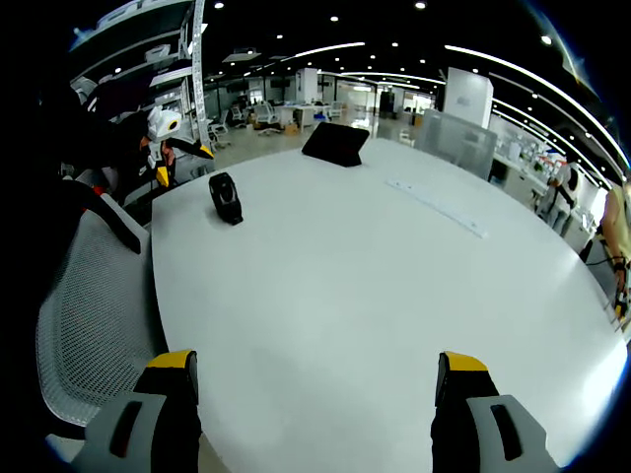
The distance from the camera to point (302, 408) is 161 mm.
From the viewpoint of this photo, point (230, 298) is 258 mm away.
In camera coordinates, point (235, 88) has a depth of 4085 mm.
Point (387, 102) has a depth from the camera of 4491 mm.
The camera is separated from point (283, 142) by 3290 mm.
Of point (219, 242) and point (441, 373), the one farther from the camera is point (219, 242).
